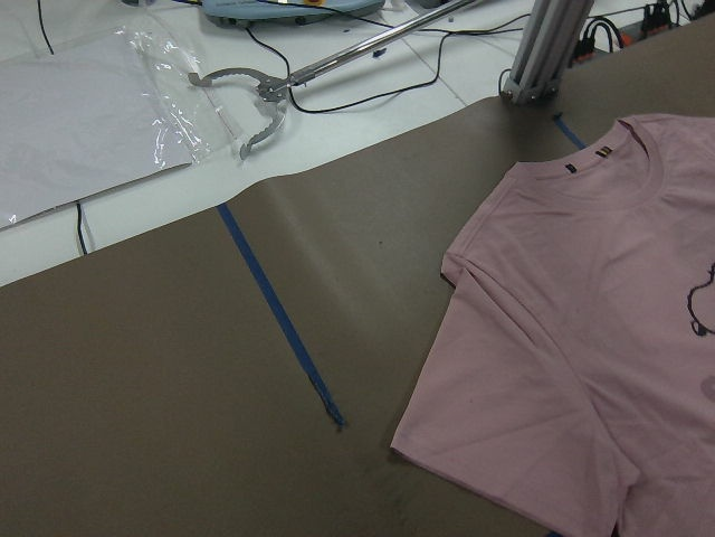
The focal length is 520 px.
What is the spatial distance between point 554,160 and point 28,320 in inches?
19.39

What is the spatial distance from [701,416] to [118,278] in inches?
17.95

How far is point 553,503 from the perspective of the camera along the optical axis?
14.02 inches

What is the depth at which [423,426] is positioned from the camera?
374 mm

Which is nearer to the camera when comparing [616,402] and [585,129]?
[616,402]

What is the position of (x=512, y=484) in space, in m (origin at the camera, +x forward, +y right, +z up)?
(0.360, 0.107, -0.148)

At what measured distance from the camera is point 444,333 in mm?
421

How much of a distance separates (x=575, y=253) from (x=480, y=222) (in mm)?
88

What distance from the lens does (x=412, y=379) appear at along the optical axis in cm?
40.5

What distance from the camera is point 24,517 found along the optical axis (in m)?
0.32

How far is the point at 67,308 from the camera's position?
39.5 cm

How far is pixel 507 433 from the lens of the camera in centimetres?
37.9

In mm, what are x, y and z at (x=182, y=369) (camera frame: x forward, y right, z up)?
(382, -129, -72)

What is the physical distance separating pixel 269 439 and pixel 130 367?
11.4cm

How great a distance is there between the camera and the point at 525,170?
0.52 metres

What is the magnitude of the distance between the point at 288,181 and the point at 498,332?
9.21 inches

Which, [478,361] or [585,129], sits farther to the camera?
[585,129]

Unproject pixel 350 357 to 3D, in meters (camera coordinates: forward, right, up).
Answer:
(0.405, -0.006, -0.067)

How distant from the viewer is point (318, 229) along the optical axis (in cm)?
46.1

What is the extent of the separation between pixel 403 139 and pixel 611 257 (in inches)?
8.99

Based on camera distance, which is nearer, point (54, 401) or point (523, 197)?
point (54, 401)
